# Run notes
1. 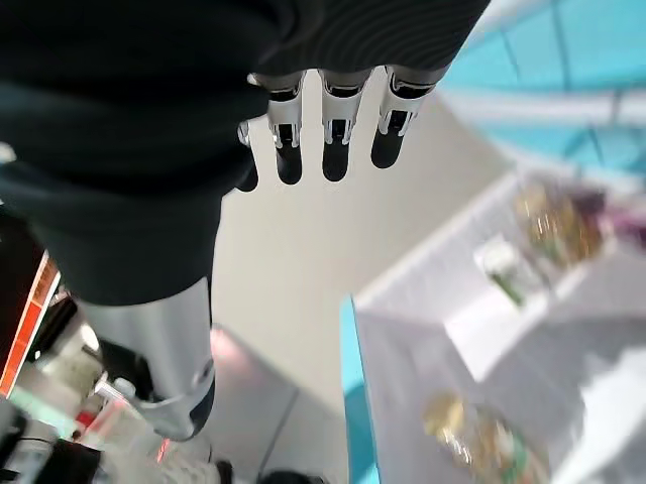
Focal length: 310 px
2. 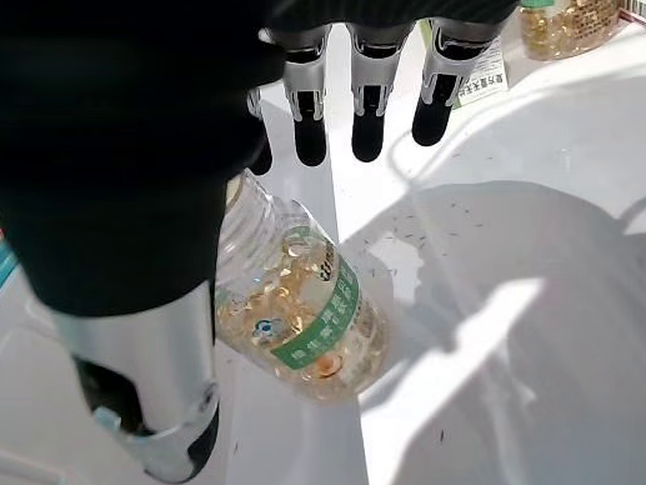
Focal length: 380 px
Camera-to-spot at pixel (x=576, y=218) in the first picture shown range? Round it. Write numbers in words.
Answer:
Twelve inches.
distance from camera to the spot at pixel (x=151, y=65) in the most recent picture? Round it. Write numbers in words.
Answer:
Two inches.
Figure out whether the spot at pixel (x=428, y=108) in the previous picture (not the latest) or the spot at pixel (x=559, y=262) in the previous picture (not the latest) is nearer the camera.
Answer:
The spot at pixel (x=559, y=262) in the previous picture (not the latest).
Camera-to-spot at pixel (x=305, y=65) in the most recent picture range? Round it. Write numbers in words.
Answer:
Five inches.
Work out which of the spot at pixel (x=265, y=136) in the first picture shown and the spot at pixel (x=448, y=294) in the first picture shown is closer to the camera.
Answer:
The spot at pixel (x=448, y=294) in the first picture shown.
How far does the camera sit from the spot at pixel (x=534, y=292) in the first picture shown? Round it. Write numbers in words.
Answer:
Thirteen inches.
